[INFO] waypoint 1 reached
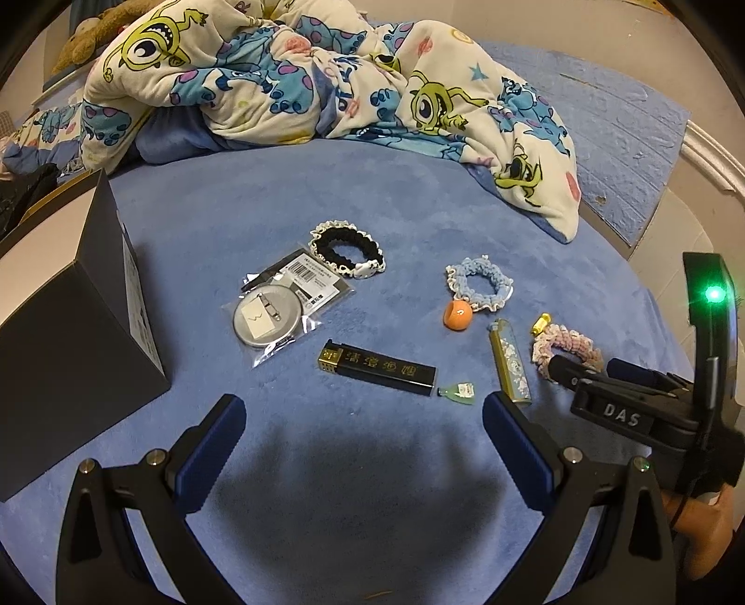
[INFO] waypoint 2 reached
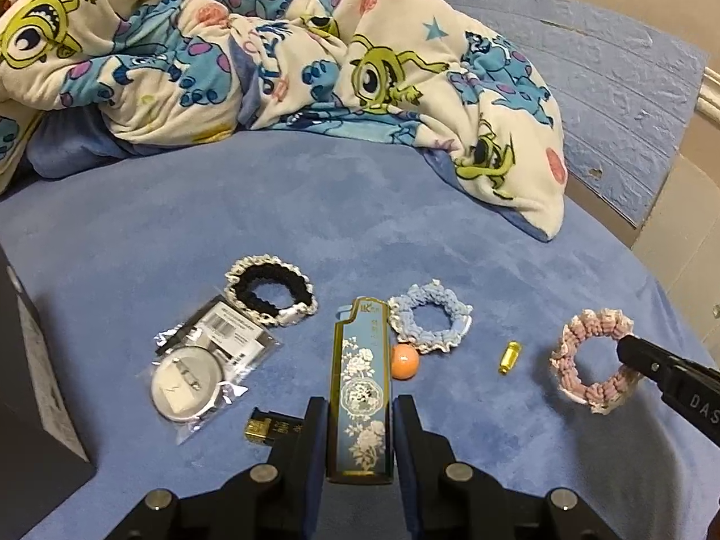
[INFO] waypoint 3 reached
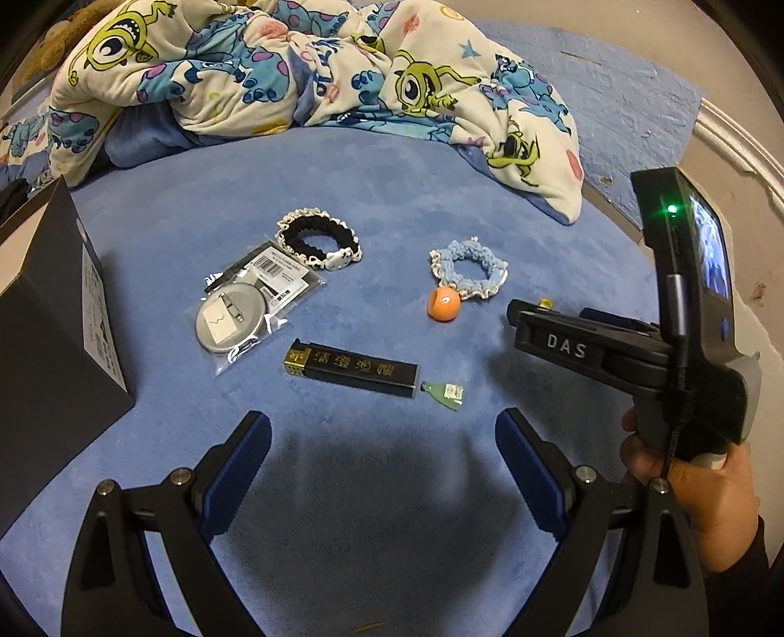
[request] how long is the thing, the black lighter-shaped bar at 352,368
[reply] approx. 3.1 inches
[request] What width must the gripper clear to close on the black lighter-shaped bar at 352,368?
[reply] approx. 0.8 inches
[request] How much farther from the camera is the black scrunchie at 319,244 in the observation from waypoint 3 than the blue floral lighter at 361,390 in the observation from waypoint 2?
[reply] 4.9 inches
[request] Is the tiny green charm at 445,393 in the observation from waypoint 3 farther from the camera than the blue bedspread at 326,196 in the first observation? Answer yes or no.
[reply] no
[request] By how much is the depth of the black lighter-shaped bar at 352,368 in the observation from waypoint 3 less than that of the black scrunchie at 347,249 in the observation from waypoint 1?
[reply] 4.2 inches
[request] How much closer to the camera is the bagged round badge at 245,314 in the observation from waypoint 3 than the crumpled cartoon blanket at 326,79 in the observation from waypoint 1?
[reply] 10.4 inches
